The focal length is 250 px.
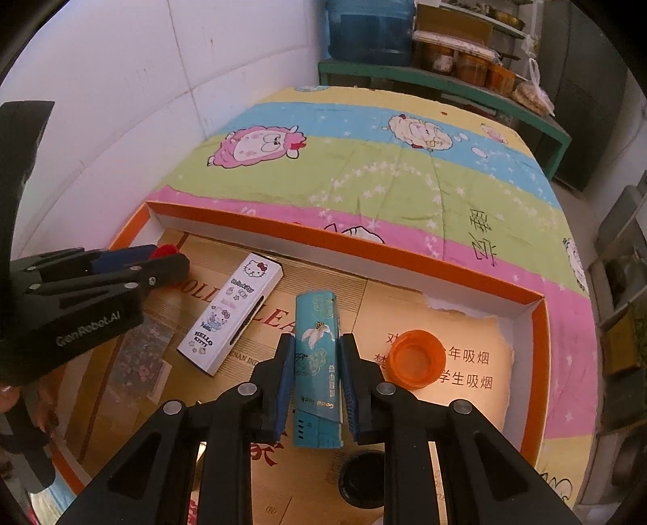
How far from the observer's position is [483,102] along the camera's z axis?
449 mm

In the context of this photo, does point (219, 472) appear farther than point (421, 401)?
No

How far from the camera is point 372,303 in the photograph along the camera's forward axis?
0.143 metres

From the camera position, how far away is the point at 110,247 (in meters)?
0.143

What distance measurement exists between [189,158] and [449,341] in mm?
341

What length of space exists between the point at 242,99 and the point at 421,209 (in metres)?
0.371

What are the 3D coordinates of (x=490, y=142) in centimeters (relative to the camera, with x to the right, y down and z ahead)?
(25.4, -19.9, 26.5)

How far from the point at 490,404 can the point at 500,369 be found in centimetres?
2.2

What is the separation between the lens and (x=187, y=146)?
0.917 feet

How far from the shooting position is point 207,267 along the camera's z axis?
16.5 centimetres

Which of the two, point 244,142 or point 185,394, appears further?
point 244,142

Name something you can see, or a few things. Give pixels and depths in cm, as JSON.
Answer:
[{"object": "lighter", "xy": [318, 343], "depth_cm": 11.7}, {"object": "tray", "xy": [284, 238], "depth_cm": 14.9}, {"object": "slim box", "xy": [234, 311], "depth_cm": 13.2}]

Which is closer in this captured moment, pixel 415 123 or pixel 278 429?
pixel 278 429

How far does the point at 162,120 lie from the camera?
8.71 inches

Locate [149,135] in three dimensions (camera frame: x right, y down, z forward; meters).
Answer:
(-0.204, -0.171, 0.214)

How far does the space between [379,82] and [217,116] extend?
99.3 centimetres

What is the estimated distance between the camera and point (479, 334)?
125mm

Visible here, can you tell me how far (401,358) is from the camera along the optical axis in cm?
12.1
